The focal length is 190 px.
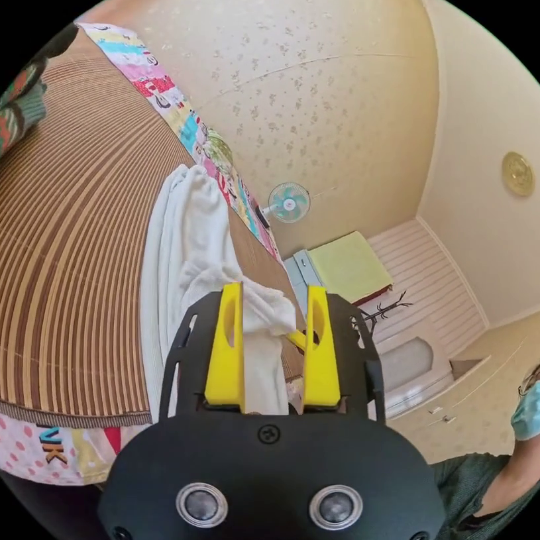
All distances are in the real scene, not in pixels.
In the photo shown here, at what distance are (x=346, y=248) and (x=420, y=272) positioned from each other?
115.5 centimetres

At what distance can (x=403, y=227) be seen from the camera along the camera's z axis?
7.946ft

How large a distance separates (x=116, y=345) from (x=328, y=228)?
225.5cm

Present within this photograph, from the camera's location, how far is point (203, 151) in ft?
2.677

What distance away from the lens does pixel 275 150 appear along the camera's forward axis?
1287 mm

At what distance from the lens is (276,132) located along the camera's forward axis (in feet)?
3.837

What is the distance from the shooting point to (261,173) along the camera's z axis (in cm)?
141.0

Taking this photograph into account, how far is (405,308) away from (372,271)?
2.255 ft

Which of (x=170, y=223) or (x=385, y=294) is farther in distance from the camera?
(x=385, y=294)

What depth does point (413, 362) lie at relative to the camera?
1.610 meters

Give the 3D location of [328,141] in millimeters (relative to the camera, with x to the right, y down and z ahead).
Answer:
(463, -1071, 1297)

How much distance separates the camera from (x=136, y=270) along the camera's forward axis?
0.212 meters

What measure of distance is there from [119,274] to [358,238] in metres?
2.478

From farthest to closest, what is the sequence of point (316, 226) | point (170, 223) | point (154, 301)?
point (316, 226), point (170, 223), point (154, 301)

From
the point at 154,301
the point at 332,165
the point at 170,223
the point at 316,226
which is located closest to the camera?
the point at 154,301

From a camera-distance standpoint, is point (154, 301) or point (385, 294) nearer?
point (154, 301)

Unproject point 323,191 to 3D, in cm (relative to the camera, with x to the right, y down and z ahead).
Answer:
(50.6, -77.4, 169.2)

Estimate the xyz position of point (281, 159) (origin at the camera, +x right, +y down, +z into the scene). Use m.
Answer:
(0.087, -0.886, 1.354)

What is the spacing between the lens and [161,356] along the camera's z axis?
0.581 feet

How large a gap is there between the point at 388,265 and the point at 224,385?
2.737 metres

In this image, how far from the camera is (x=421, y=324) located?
1790 millimetres

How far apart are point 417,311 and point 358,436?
264.8 centimetres

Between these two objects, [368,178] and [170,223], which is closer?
[170,223]
